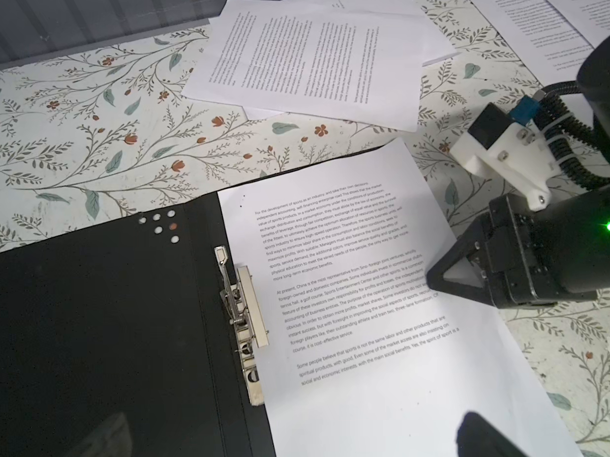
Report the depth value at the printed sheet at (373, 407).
264 millimeters

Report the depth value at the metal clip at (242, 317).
285 millimeters

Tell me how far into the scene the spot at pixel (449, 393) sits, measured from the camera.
270 millimeters

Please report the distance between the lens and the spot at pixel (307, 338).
288 millimeters

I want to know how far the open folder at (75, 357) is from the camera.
278 millimeters

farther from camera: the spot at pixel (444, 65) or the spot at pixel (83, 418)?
the spot at pixel (444, 65)

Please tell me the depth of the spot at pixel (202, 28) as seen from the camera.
491 millimeters

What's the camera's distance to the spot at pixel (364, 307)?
301 millimeters

